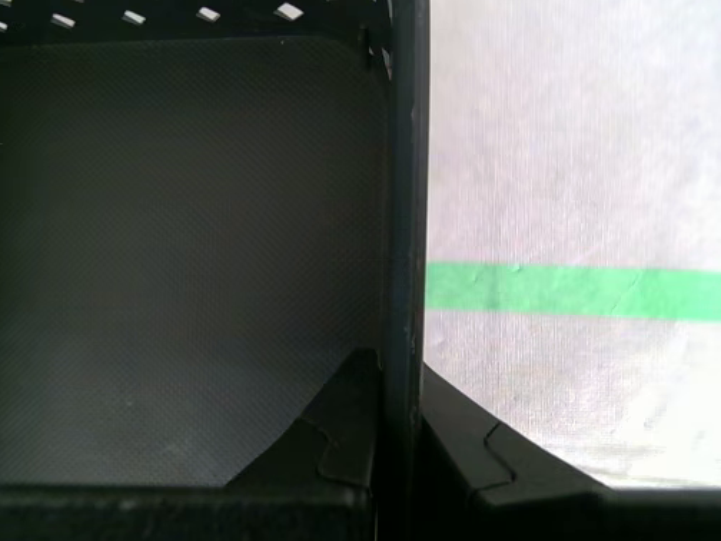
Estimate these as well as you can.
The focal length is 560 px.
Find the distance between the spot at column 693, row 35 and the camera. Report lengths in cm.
Approx. 21.4 cm.

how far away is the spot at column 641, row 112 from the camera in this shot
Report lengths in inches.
Approx. 8.5 in.

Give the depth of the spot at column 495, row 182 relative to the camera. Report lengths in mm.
Approx. 220 mm.

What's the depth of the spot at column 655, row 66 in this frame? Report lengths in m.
Approx. 0.215 m.

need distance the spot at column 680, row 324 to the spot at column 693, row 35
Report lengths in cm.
Approx. 11.0 cm.

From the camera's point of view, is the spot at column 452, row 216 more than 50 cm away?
No.

